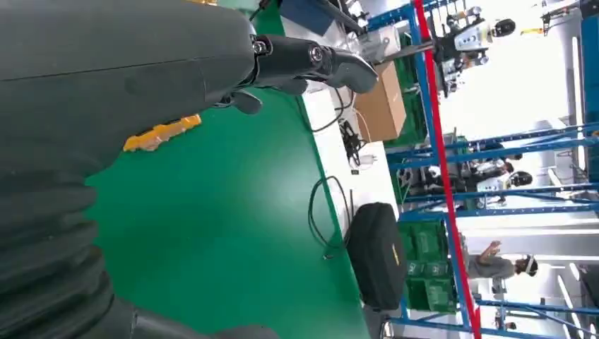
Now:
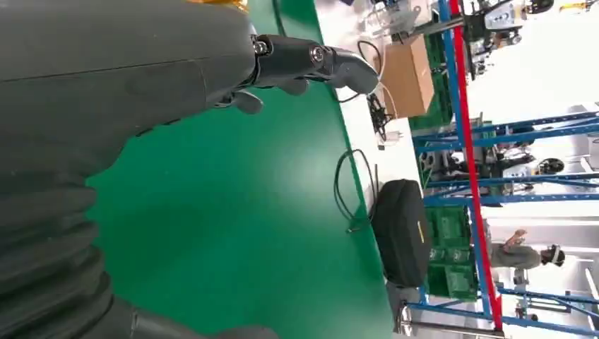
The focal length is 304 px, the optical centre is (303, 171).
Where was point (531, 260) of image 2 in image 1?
[507, 270]
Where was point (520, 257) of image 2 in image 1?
[497, 267]
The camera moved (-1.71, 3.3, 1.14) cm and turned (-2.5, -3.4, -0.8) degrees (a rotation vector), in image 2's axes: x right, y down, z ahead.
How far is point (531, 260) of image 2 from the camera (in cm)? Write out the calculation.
Same point in image 1: (507, 270)
Lens distortion: small
Without the rotation = (507, 270) rotated by (2.5, 3.4, 0.8) degrees = (530, 262)
Disparity in y = 262 - 260 = 2 px, too small to triangulate
Depth ≈ 347.2 cm
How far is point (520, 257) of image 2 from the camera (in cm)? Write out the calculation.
Same point in image 1: (497, 267)
Lens distortion: small
Without the rotation = (497, 267) rotated by (2.5, 3.4, 0.8) degrees = (519, 259)
Disparity in y = 259 - 257 = 2 px, too small to triangulate
Depth ≈ 352.1 cm
